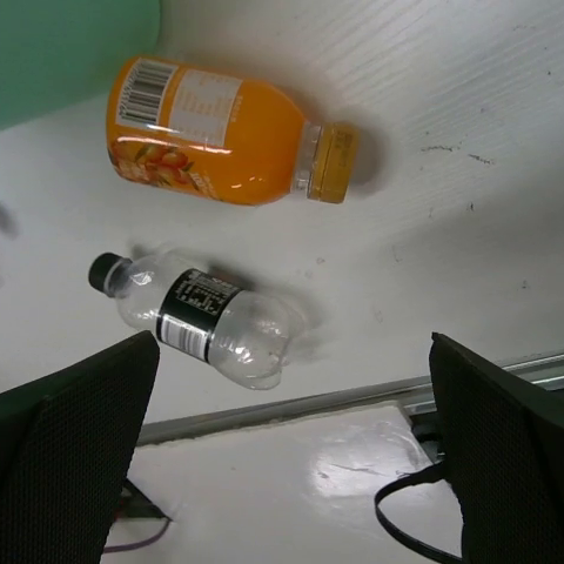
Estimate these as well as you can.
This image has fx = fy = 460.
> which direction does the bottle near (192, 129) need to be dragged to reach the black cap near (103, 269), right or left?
left
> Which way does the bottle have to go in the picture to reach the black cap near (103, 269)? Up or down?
down
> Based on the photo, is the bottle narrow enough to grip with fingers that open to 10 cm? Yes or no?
yes
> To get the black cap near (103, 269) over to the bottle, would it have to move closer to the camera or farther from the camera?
closer
